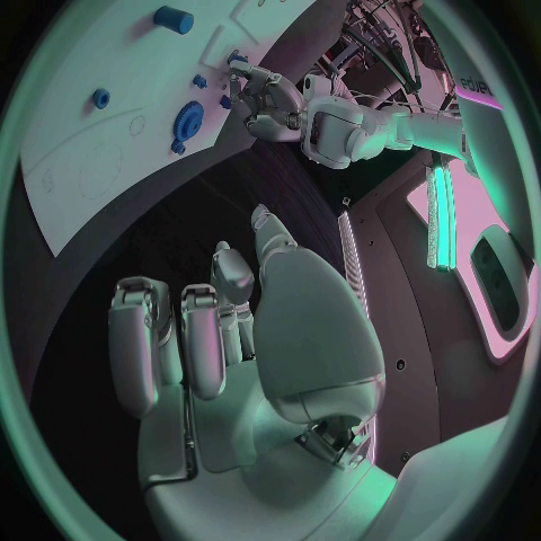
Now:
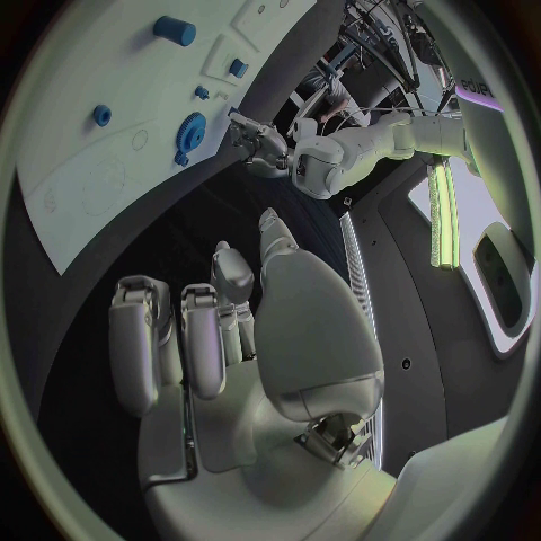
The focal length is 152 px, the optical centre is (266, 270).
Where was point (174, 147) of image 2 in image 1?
[171, 134]
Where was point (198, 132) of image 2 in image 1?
[196, 121]
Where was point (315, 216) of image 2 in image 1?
[313, 214]
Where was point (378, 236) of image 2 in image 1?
[375, 236]
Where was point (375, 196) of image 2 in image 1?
[374, 197]
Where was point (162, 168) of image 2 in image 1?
[159, 155]
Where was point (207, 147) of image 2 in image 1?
[205, 137]
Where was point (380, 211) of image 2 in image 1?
[378, 212]
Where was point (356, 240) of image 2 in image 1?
[354, 241]
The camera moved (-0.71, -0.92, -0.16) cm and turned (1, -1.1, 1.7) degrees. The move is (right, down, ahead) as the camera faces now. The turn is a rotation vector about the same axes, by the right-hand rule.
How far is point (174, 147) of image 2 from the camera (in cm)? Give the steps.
Same point in image 1: (171, 134)
Lens distortion: too large to triangulate
Estimated depth ≈ 18.9 cm
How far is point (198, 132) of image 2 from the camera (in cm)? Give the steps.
Same point in image 1: (196, 121)
Lens distortion: too large to triangulate
Estimated depth ≈ 19.4 cm
